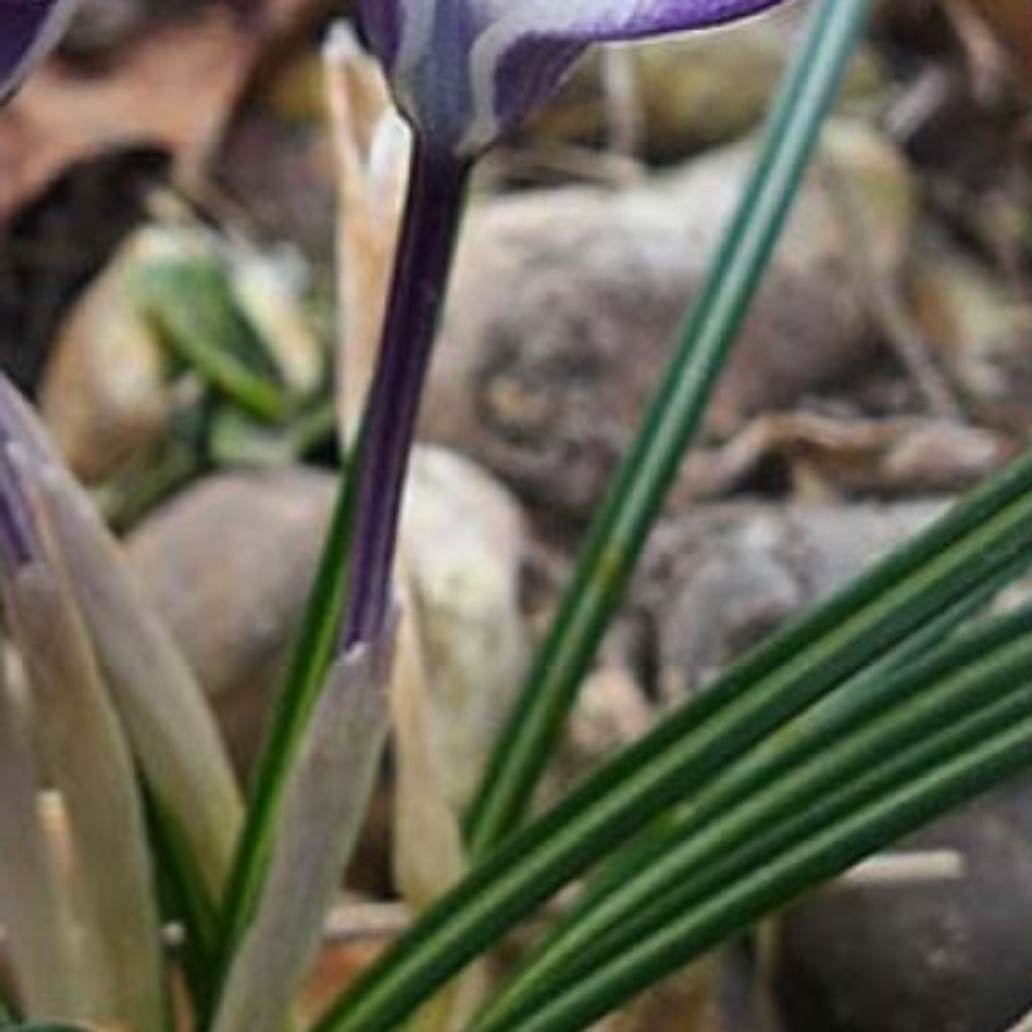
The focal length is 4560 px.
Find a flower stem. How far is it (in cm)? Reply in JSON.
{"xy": [397, 386], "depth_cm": 19.1}
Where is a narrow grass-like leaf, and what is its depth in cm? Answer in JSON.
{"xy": [735, 247], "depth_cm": 22.1}
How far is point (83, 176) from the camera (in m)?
0.311
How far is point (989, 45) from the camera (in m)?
0.314
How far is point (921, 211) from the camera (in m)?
0.311
